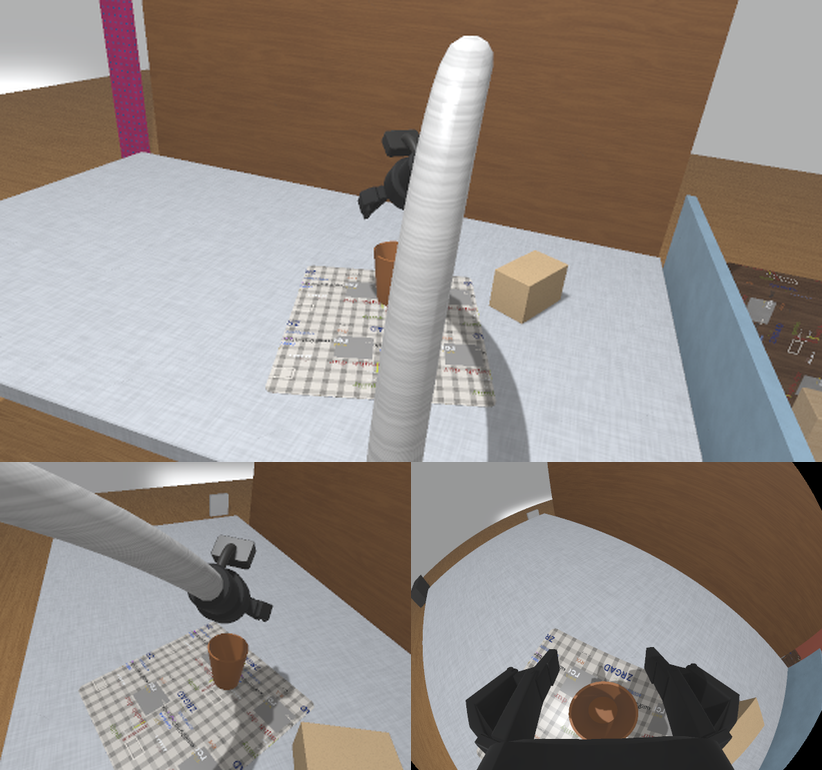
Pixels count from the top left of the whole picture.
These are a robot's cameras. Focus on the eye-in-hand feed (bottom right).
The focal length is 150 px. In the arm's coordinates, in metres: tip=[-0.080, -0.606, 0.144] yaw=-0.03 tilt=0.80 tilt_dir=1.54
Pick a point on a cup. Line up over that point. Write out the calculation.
Cup: at (603, 711)
Going straight down, the gripper lands at: (601, 683)
Gap right in the image: about 0.003 m
Gap up in the image: about -0.052 m
Image right, in the arm's axes = (cos(yaw), sin(yaw)) = (cos(-0.03), sin(-0.03)) = (1.000, -0.030)
Image up, in the arm's axes = (-sin(yaw), cos(yaw)) = (0.030, 1.000)
Move = gap right * image right + gap up * image up = 0.003 * (1.000, -0.030) + (-0.052) * (0.030, 1.000) = (0.001, -0.052) m
Target = tip + move = (-0.080, -0.606) + (0.001, -0.052) = (-0.079, -0.658) m
Distance to move = sqrt(0.001^2 + (-0.052)^2) = 0.052 m
Lined up already (within 0.02 m)? 0.052 >= 0.02, so no
